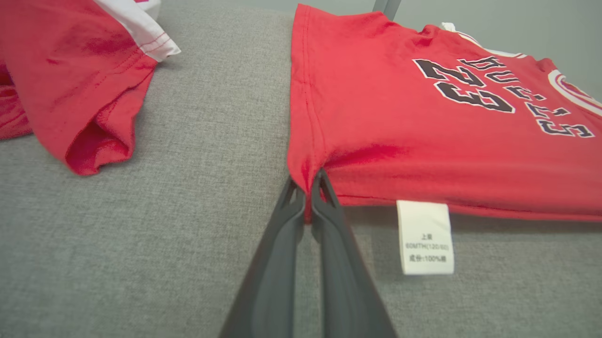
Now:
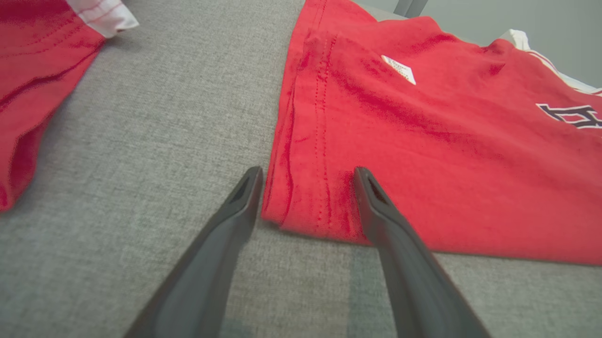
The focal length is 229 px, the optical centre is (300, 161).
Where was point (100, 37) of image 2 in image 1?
[155, 62]
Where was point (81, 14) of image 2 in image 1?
[141, 47]
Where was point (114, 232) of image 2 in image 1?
[191, 169]
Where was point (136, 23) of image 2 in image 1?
[179, 51]
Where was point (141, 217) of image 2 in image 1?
[206, 160]
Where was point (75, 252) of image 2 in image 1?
[170, 181]
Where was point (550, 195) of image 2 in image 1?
[479, 135]
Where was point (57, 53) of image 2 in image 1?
[131, 73]
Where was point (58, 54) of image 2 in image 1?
[132, 74]
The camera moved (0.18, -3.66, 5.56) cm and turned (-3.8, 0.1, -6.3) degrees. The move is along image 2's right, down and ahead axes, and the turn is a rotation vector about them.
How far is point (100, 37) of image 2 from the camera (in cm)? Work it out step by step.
Same point in image 1: (155, 62)
Lens distortion: too large to triangulate
Depth by eye: about 12.0 cm
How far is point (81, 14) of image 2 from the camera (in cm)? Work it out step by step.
Same point in image 1: (141, 47)
Lens distortion: too large to triangulate
Depth by eye: about 11.2 cm
